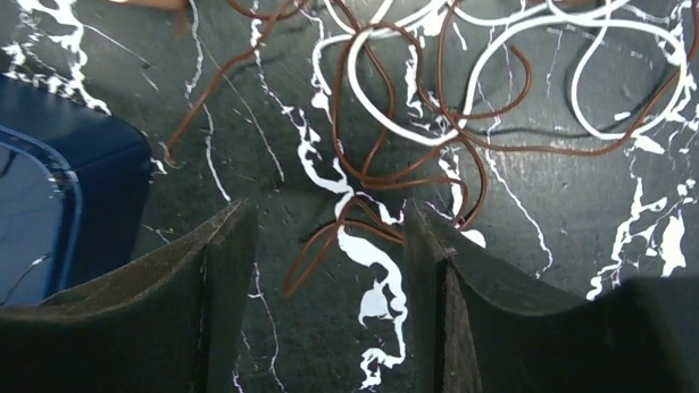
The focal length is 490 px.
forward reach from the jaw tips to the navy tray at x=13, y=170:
0.061 m
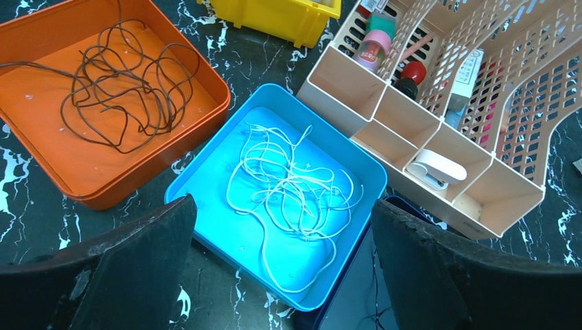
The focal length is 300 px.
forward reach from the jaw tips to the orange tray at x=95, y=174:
0.109 m
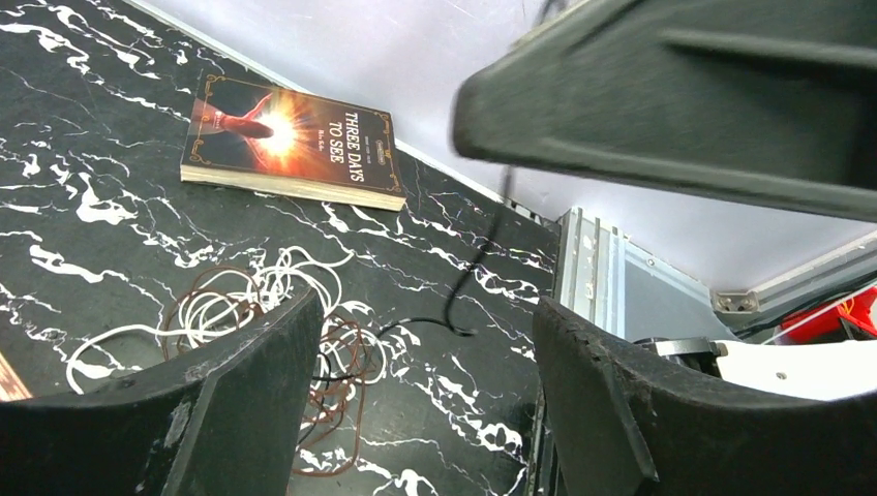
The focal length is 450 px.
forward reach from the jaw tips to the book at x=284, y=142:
0.292 m
